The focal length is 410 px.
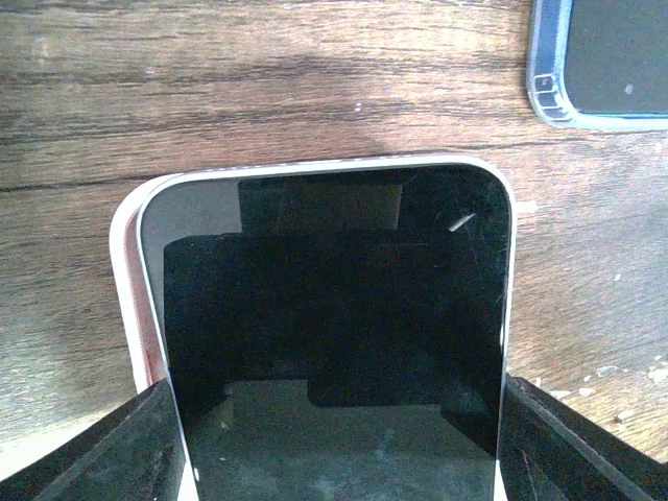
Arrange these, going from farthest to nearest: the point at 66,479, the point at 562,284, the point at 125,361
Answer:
1. the point at 562,284
2. the point at 125,361
3. the point at 66,479

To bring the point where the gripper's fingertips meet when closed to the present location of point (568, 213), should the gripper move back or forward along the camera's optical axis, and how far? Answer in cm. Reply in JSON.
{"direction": "forward", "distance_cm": 4.3}

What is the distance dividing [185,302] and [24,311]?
0.131 ft

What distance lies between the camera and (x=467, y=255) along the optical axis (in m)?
0.076

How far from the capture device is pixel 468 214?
0.074 m

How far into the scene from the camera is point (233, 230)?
0.075 metres

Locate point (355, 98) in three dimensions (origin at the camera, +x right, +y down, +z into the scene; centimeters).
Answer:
(0.4, -3.8, 10.1)

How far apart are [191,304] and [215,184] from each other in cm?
2.4

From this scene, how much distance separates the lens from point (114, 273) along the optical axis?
92 millimetres

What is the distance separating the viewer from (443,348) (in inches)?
3.19

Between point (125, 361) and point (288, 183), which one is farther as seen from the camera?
point (125, 361)

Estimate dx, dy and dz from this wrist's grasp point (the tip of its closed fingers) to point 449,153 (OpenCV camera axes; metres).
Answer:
(0.031, -0.063, 0.020)

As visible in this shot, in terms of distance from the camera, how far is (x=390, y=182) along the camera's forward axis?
0.239ft

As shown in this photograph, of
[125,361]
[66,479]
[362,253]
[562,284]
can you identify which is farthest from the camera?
[562,284]

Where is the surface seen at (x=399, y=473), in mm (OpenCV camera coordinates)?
(13, 48, 88)

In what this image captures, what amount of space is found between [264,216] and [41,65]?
0.052m

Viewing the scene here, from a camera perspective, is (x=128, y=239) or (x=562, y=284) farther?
(x=562, y=284)

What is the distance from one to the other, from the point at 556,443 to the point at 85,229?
10.1 centimetres

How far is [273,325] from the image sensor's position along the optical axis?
0.260 feet

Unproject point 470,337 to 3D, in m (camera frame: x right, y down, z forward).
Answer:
(0.026, 0.016, 0.080)

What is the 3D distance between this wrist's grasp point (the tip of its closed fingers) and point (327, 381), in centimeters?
1.6

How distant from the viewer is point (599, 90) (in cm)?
11.2

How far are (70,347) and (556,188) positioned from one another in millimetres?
146

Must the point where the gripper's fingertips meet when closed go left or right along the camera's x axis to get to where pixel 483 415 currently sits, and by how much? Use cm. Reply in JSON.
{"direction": "right", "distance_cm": 3.0}

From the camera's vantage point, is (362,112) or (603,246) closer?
(362,112)

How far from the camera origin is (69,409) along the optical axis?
98 millimetres

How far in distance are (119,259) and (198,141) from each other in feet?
0.104
